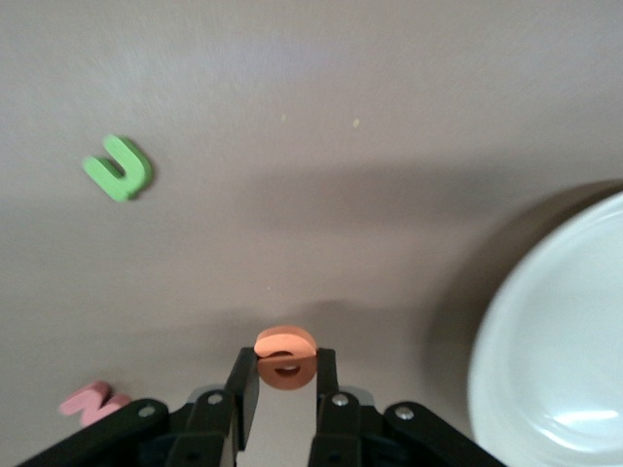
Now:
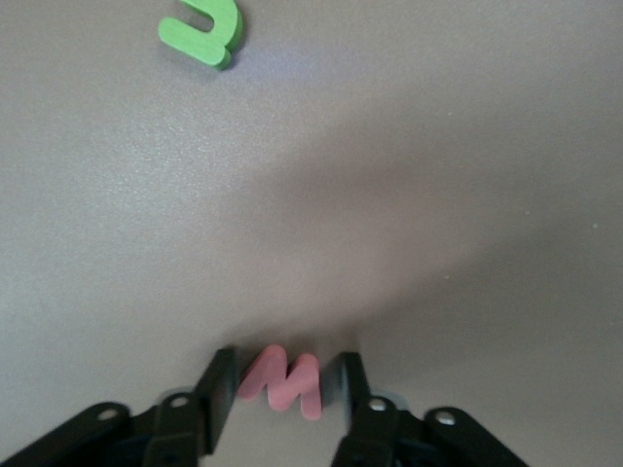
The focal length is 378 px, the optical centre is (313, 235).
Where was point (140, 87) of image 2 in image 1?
[61, 182]
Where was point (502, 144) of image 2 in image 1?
[296, 319]
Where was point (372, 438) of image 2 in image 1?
on the gripper
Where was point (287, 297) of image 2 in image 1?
[121, 356]
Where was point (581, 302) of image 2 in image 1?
[312, 426]
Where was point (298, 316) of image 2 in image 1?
[125, 370]
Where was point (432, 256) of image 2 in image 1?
[228, 367]
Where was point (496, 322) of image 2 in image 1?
[256, 420]
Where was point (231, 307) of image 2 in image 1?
[78, 348]
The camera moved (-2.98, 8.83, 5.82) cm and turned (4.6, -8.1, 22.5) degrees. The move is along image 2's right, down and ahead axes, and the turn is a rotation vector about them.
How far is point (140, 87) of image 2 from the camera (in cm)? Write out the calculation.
Match in image 1: (61, 182)
Lens distortion: small
Corrected for the turn = (61, 182) rotated by (-4.6, 8.1, -22.5) degrees = (135, 298)
Disparity in y = 298 - 87 = 211 px
Pixels from centre = 298 - 235 = 63 px
Depth = (focal length * move down - pixels from centre * move ahead) / disparity = (378 * 8.83 - 63 * 5.82) / 211 = (3337.74 - 366.66) / 211 = 2971.08 / 211 = 14.1 cm
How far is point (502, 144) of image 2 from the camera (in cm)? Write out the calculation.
Match in image 1: (296, 319)
Lens distortion: small
Corrected for the turn = (296, 319) rotated by (-4.6, 8.1, -22.5) degrees = (389, 341)
Disparity in y = 341 - 144 = 197 px
Pixels from centre = 341 - 235 = 106 px
Depth = (focal length * move down - pixels from centre * move ahead) / disparity = (378 * 8.83 - 106 * 5.82) / 197 = (3337.74 - 616.92) / 197 = 2720.82 / 197 = 13.8 cm
